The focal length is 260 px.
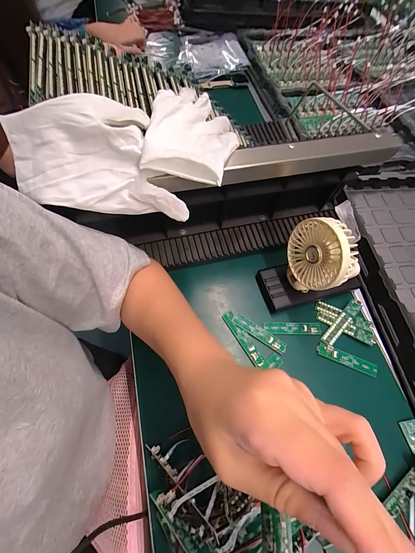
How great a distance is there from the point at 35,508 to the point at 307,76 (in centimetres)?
91.1

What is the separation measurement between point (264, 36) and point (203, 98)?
23.95 inches

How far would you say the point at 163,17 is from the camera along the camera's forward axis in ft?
2.291

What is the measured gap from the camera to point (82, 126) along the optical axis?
0.765 ft

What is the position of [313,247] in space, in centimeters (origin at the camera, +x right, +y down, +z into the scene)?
(13.1, -3.6, 31.6)

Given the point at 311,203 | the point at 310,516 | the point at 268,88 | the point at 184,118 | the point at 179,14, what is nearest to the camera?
the point at 310,516

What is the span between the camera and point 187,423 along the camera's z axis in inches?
12.24

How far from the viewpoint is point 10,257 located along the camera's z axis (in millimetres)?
177

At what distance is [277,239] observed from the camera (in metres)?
0.417

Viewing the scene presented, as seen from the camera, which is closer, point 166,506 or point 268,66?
point 166,506

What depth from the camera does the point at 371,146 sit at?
30.8 centimetres

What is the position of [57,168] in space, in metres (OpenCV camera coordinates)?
(-0.143, -0.103, 0.243)

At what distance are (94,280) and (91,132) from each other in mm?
137

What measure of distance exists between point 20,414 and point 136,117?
27.2 cm

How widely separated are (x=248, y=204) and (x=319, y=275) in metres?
0.151

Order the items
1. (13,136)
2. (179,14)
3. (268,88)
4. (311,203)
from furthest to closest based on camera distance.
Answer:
(179,14) → (268,88) → (311,203) → (13,136)

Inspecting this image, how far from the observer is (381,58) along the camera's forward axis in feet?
2.329

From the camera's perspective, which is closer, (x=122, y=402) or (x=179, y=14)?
(x=122, y=402)

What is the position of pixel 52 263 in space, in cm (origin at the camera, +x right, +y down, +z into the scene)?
(-12.5, -1.1, 20.6)

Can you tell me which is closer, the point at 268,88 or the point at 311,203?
the point at 311,203

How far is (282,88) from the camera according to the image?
0.619 metres

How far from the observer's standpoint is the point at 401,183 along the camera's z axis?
1.648 ft

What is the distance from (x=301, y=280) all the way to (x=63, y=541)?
0.371 meters
